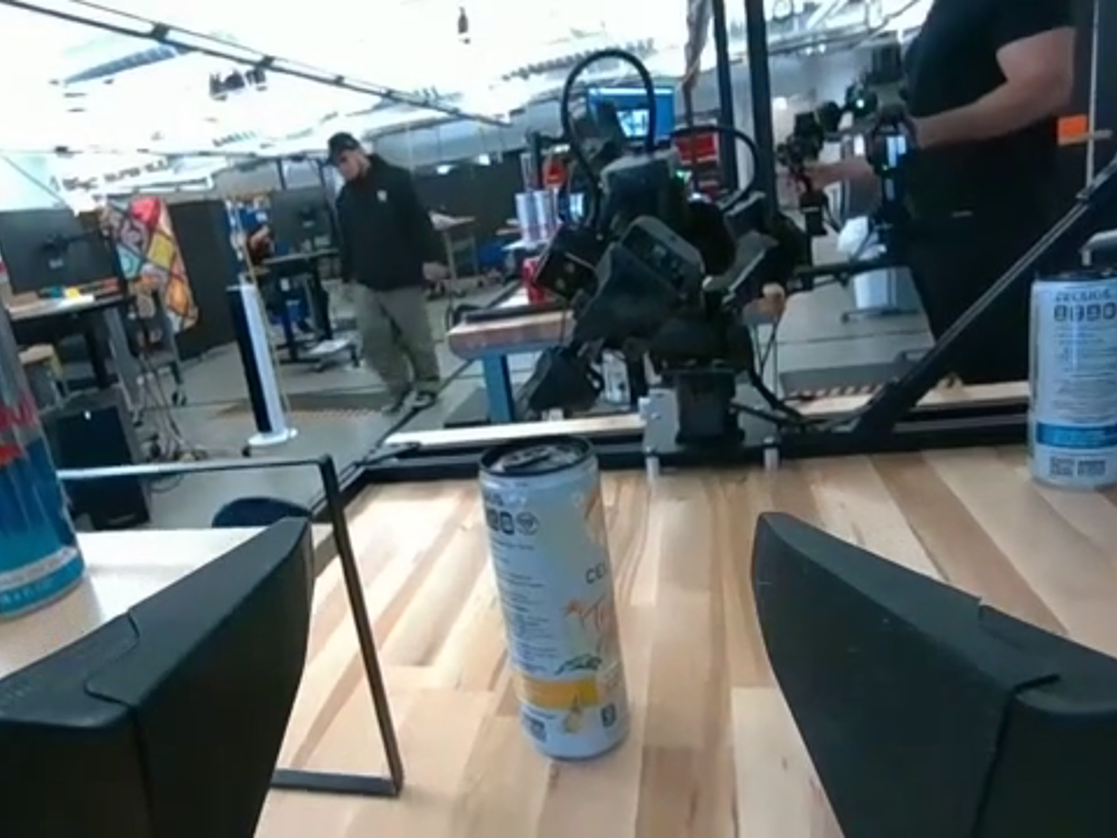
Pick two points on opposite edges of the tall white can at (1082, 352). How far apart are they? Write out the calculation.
True size ≈ 16.2 cm
Opposite edges: (1080, 487), (1084, 271)
Apparent size = √((1084 - 1080)² + (487 - 271)²) = 216 px
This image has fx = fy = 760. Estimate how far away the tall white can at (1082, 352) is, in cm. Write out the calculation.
Distance from the camera = focal length × true size / apparent size = 760 × 16.2 / 216 = 57.0 cm
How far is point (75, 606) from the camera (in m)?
0.306
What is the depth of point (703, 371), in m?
0.715
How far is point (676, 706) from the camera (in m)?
0.407
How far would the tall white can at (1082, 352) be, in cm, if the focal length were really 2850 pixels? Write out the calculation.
Distance from the camera = focal length × true size / apparent size = 2850 × 16.2 / 216 = 213.8 cm
